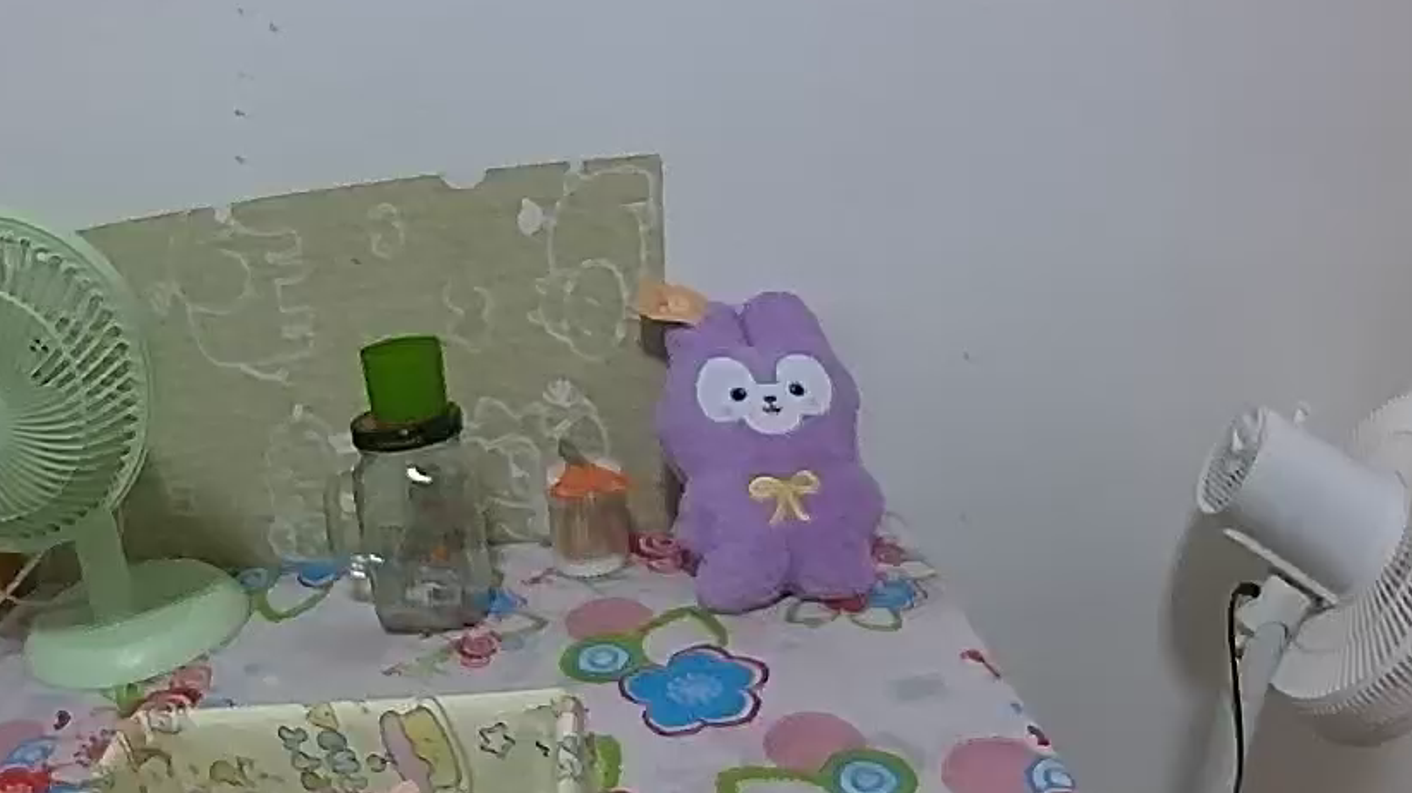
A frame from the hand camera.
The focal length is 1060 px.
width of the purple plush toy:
12.2 centimetres
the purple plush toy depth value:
68.5 centimetres
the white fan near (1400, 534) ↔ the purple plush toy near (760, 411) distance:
50.1 centimetres
